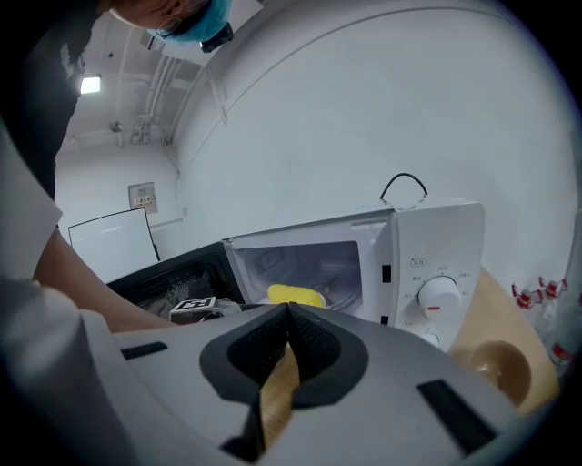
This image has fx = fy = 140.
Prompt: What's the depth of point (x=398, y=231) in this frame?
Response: 9.2 cm.

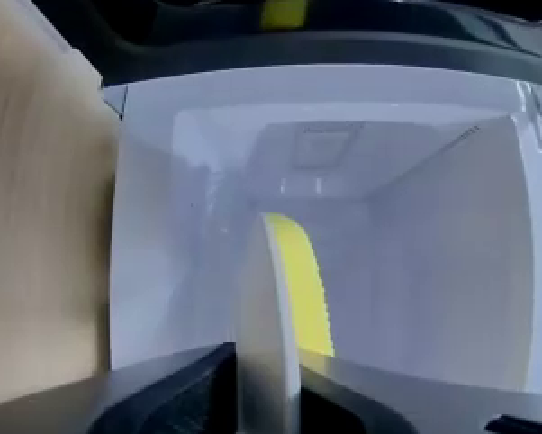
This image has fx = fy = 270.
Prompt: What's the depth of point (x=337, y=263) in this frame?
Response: 31.1 cm.

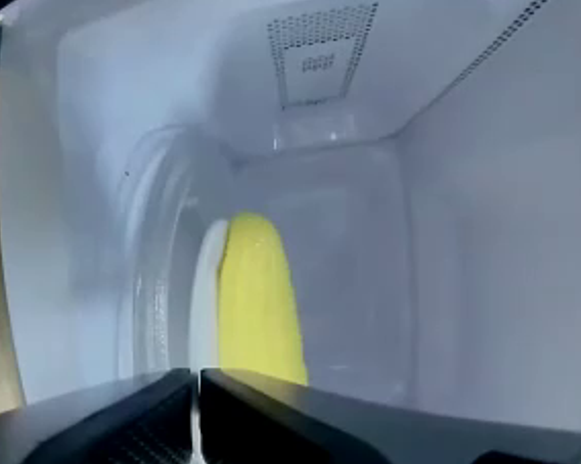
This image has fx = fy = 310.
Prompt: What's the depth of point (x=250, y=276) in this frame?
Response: 14.4 cm.

